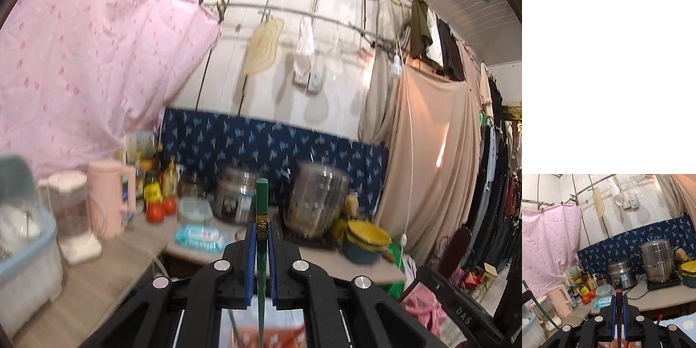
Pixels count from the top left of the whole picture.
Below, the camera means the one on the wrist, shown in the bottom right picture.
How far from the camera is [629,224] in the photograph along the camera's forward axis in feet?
3.846

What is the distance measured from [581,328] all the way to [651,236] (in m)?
1.092

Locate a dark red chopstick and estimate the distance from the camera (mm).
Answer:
(619, 321), 106 mm

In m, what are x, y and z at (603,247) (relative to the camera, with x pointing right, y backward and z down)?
(-0.069, -1.227, -0.162)

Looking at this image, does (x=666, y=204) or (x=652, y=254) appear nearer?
(x=652, y=254)

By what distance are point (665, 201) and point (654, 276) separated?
3.020ft

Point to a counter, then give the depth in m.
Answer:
(670,294), 0.610 m

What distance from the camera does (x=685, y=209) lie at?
0.794 meters

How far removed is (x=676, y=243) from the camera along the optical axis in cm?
92.7

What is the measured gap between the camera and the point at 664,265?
0.694m

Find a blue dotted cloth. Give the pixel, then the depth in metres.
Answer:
[692, 323], 0.319 metres

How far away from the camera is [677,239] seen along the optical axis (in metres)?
0.900

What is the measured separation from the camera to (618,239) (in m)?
1.138

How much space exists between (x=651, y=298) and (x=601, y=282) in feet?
2.082

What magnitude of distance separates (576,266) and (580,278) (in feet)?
0.602

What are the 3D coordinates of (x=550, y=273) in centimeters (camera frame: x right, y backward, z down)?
(-58.2, -91.0, 10.5)

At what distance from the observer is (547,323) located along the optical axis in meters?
0.568

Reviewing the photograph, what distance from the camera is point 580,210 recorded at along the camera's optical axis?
4.260 feet

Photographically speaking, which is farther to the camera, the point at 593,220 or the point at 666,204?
the point at 593,220

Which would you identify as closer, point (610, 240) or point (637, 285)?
point (637, 285)
